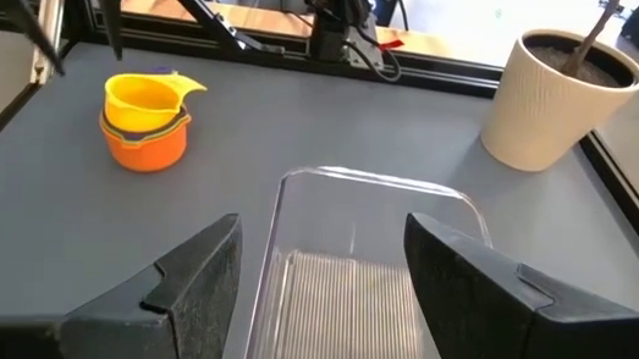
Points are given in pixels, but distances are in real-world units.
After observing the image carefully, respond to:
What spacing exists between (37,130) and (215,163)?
0.21m

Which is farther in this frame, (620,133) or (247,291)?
(620,133)

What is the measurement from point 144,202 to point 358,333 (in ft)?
0.79

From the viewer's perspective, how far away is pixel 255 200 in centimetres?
41.5

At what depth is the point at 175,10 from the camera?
27.33 inches

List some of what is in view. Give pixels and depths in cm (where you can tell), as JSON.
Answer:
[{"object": "clear basket", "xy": [362, 274]}, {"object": "green plant", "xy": [562, 89], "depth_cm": 42.8}]

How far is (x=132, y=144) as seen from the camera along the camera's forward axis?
0.37 metres

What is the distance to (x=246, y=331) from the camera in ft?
1.05

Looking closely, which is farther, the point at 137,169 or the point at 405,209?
the point at 137,169

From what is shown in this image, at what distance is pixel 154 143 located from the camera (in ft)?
1.25

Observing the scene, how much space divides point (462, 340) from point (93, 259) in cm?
34.6

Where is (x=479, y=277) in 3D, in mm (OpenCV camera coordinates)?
(29, 18, 74)

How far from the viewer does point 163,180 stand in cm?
41.4

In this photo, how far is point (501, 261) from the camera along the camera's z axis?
0.08 meters

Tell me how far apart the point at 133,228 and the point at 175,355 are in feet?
1.13

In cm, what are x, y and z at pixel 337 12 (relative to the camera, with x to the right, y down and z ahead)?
(2.5, -23.1, 54.6)

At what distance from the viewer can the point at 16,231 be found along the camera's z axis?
34.4 centimetres

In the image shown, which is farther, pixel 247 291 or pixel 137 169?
pixel 137 169
